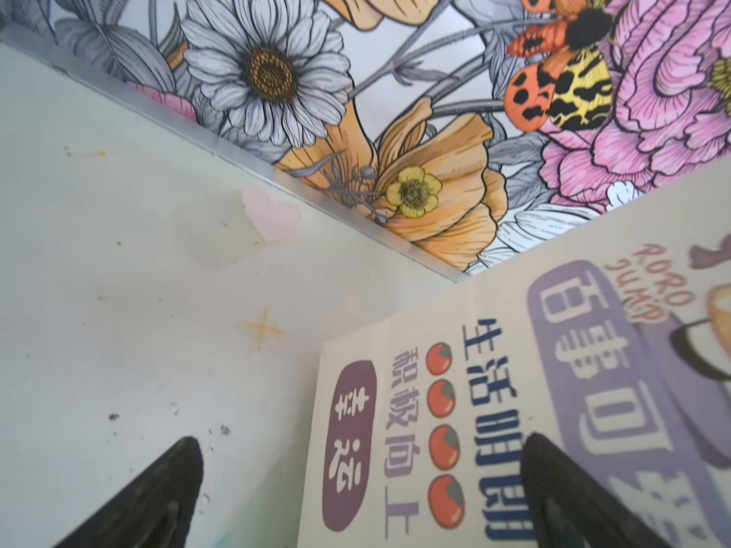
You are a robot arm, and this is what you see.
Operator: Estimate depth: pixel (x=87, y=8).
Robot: 9.1 in
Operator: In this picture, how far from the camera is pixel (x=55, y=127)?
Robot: 8.0 in
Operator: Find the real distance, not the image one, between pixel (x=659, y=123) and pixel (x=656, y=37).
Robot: 2.9 in
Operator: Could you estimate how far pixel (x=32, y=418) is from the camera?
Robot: 5.7 in
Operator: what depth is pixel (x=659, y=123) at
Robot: 10.9 in
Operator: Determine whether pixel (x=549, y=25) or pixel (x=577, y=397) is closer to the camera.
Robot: pixel (x=577, y=397)
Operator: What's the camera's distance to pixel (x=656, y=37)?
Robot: 9.1 in
